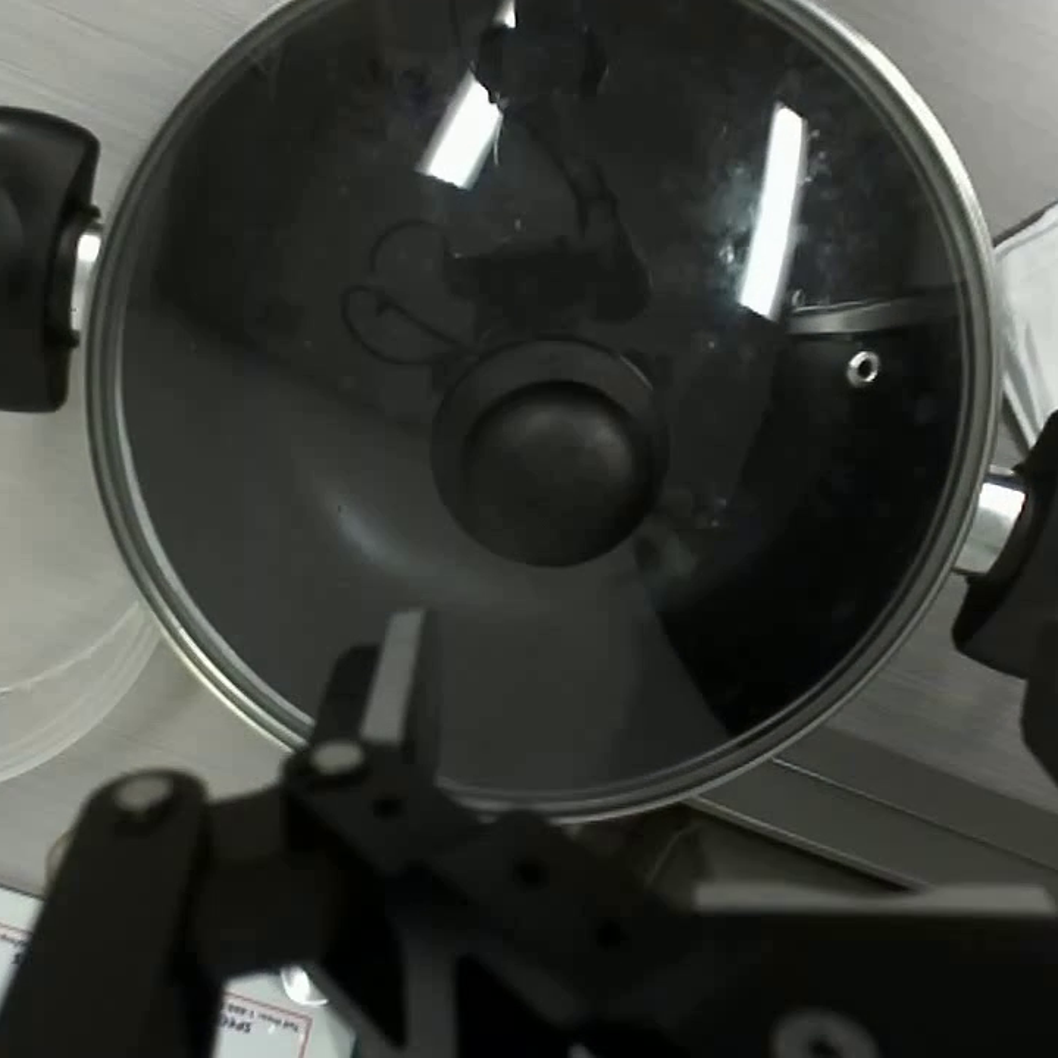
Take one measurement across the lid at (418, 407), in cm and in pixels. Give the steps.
Real size ≈ 23.9 cm
Edge pixels: (94, 407), (992, 407)
Size in pixels = 992 - 94 = 898 px
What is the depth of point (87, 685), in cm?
42.9
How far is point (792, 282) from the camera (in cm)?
27.9
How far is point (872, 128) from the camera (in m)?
0.263
